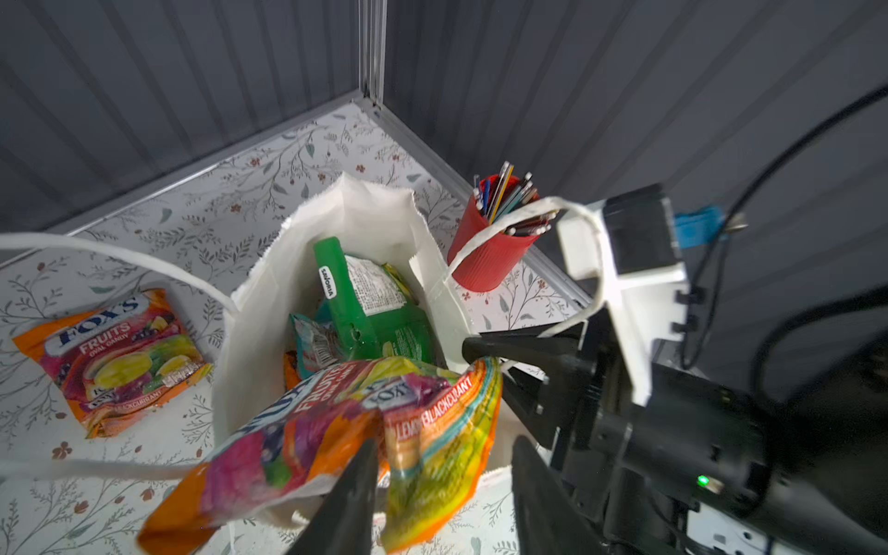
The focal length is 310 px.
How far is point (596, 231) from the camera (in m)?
0.14
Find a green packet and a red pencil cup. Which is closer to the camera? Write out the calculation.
Green packet: at (380, 322), depth ≈ 24.5 cm
Red pencil cup: at (488, 264), depth ≈ 45.3 cm
Compare the depths: 24.5 < 45.3
Answer: green packet
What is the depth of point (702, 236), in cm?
13.3
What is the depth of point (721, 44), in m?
0.32
